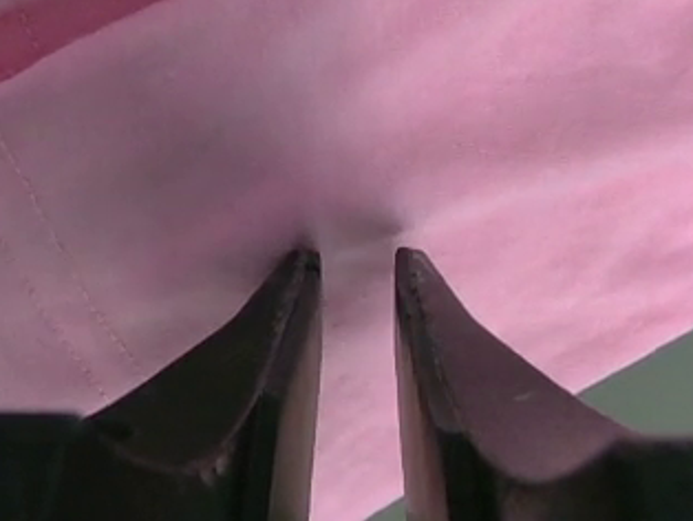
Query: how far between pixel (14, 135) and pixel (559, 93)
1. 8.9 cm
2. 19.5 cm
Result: 1
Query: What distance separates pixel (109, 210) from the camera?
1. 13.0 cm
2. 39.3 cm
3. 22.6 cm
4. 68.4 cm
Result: 1
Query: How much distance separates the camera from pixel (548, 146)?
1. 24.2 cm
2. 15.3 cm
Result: 2
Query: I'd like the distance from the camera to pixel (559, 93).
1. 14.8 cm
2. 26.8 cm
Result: 1
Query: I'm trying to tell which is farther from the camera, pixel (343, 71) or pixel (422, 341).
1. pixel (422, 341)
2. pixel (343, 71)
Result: 2
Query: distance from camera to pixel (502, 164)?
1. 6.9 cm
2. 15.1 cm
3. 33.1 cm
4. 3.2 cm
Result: 2
